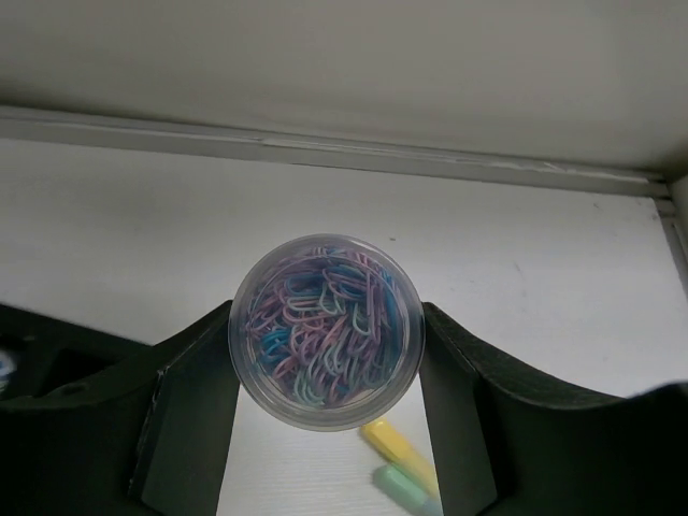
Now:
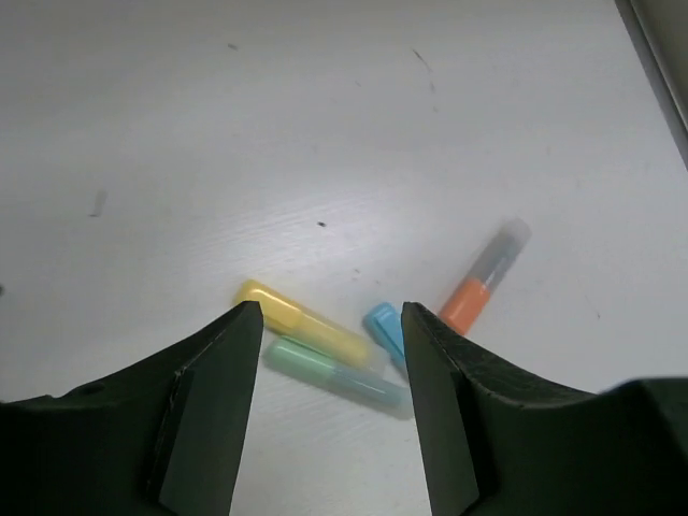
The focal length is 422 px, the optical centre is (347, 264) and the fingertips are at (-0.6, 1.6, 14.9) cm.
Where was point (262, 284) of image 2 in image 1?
[386, 418]
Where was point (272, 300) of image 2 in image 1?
[391, 433]
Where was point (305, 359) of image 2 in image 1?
[405, 486]
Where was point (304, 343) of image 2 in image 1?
[407, 473]
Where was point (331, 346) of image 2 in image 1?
[424, 480]
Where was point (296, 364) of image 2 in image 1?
[397, 489]
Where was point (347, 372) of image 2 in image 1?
[433, 505]
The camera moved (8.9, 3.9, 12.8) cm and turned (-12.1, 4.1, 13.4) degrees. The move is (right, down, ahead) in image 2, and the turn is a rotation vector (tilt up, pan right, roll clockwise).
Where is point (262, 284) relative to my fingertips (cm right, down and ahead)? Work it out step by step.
In image 1: (386, 418)
Lens distortion: small
With the camera's turn undone = (386, 418) rotated by (12.1, -4.1, -13.4) degrees = (377, 314)
Disparity in x = 377 − 262 = 115 px
Pixels from centre = 377 − 347 = 30 px
Depth = (focal length × move right − pixels from centre × move ahead) / disparity = (422 × 8.9 − 30 × 12.8) / 115 = (3755.8 − 384) / 115 = 3371.8 / 115 = 29.3 cm
Right of the camera = (x − centre x) × depth / focal length = (262 − 347) × 29.3 / 422 = -5.9 cm
Down from the camera = (y − centre y) × depth / focal length = (284 − 264) × 29.3 / 422 = 1.4 cm
From the fingertips = (right, down, depth) − fingertips = (-5.9, 1.4, 29.3) − (-0.6, 1.6, 14.9) = (-5.3, -0.2, 14.4) cm
Between the fingers? no
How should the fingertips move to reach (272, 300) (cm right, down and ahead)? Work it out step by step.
In image 1: (391, 433)
Lens distortion: small
With the camera's turn undone = (391, 433) rotated by (12.1, -4.1, -13.4) degrees = (385, 326)
Disparity in x = 385 − 272 = 113 px
Pixels from centre = 385 − 347 = 38 px
Depth = (focal length × move right − pixels from centre × move ahead) / disparity = (422 × 8.9 − 38 × 12.8) / 113 = (3755.8 − 486.4) / 113 = 3269.4 / 113 = 28.9 cm
Right of the camera = (x − centre x) × depth / focal length = (272 − 347) × 28.9 / 422 = -5.1 cm
Down from the camera = (y − centre y) × depth / focal length = (300 − 264) × 28.9 / 422 = 2.5 cm
From the fingertips = (right, down, depth) − fingertips = (-5.1, 2.5, 28.9) − (-0.6, 1.6, 14.9) = (-4.5, 0.9, 14.0) cm
Between the fingers? no
